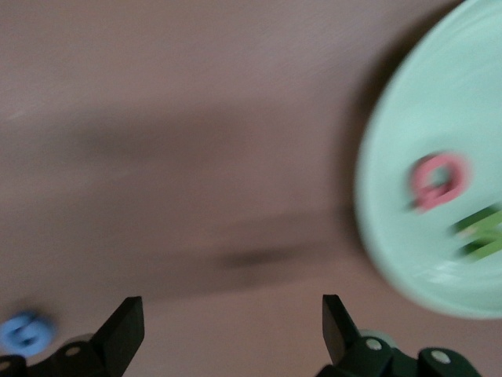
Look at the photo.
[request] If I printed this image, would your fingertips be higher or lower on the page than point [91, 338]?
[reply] higher
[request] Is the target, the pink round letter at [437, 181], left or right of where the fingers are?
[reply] right
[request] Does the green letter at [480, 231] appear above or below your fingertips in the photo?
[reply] above
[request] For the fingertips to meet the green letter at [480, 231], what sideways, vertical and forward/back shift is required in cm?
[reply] 16.1 to the right, 2.8 up, 3.6 forward
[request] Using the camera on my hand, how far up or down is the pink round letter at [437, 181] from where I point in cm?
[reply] 6.2 up
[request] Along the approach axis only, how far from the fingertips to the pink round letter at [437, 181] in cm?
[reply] 2.9
